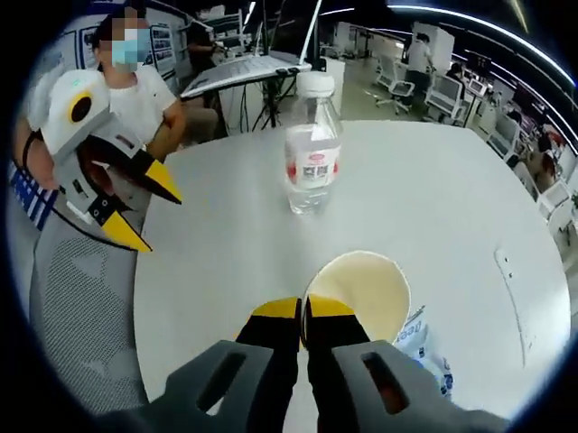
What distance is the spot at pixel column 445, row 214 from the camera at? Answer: Roughly 25.0 cm from the viewpoint.
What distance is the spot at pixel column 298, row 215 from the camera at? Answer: Roughly 25.2 cm from the viewpoint.
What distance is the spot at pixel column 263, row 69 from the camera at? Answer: Roughly 29.0 cm from the viewpoint.
